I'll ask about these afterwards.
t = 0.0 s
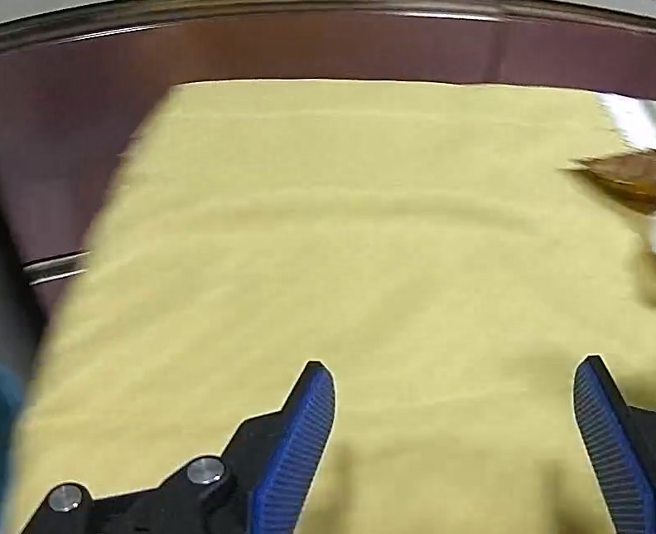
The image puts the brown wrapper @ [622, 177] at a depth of 285 millimeters.
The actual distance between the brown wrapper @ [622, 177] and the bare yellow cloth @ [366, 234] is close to 179 millimeters.
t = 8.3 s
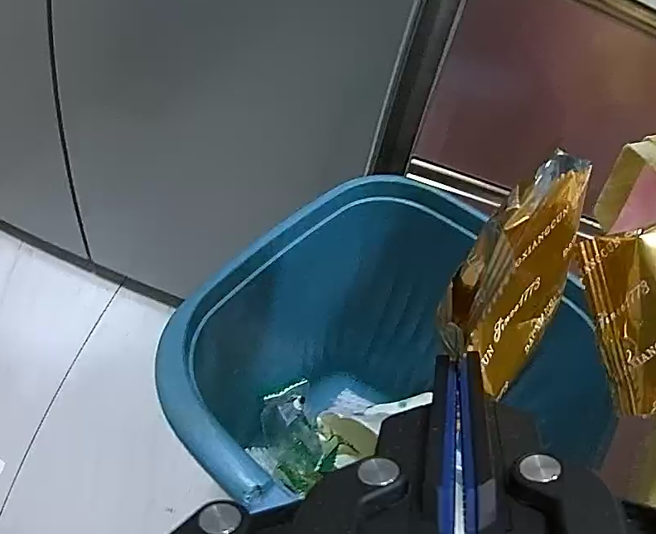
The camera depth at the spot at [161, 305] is 1026 millimeters.
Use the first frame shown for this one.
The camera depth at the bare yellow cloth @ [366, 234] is 244 millimeters.
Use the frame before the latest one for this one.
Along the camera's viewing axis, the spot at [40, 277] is 664 millimeters out.
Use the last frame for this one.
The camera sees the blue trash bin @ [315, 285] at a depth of 316 millimeters.
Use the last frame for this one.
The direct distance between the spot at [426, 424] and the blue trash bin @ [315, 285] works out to 219 millimeters.
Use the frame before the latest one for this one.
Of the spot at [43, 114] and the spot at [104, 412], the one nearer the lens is the spot at [104, 412].
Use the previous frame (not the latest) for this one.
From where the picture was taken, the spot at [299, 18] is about 570 millimeters away.
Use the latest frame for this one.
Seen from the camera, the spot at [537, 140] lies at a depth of 630 millimeters.
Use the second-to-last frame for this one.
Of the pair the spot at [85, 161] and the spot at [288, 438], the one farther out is the spot at [85, 161].
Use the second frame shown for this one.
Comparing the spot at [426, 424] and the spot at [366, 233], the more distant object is the spot at [366, 233].
